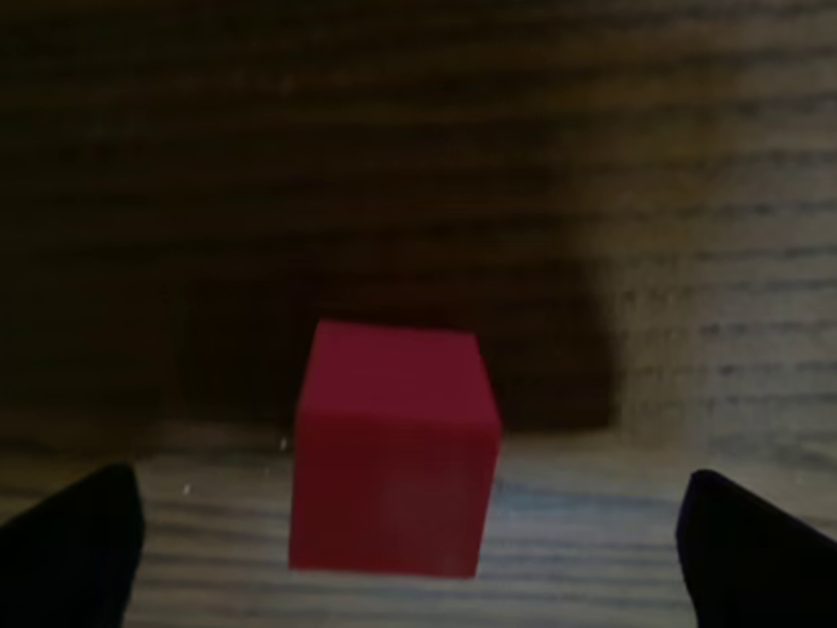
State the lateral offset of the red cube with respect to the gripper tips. Probably 0.1 centimetres left.
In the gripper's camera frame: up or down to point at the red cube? Shift up, then it points at the red cube.
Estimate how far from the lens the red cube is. The camera is 7.8 centimetres from the red cube.
